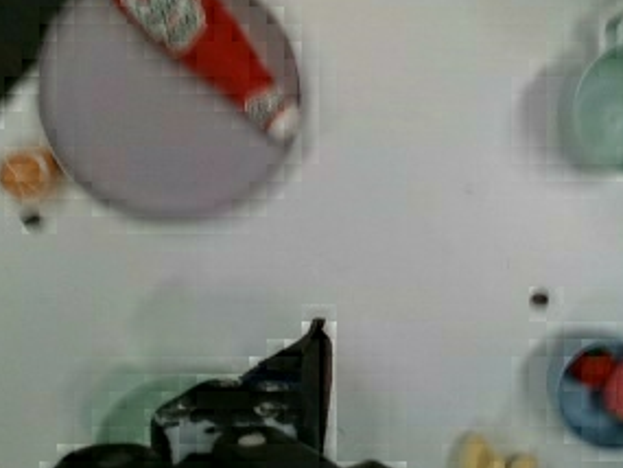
What is the distance between the camera and the surface at 108,151?
A. 29.8 centimetres
B. 61.1 centimetres
C. 125.7 centimetres
D. 258.2 centimetres
B
What is the distance between the camera and the surface at 538,377?
A. 61.1 centimetres
B. 38.2 centimetres
A
What is the distance between the camera and the surface at 261,25?
A. 122.0 centimetres
B. 252.0 centimetres
C. 59.1 centimetres
C
What is the distance between the camera and the surface at 307,390?
A. 5.8 centimetres
B. 2.7 centimetres
C. 12.3 centimetres
C
What is the distance between the camera and the surface at 562,375?
A. 60.6 centimetres
B. 21.2 centimetres
C. 35.8 centimetres
D. 12.5 centimetres
A
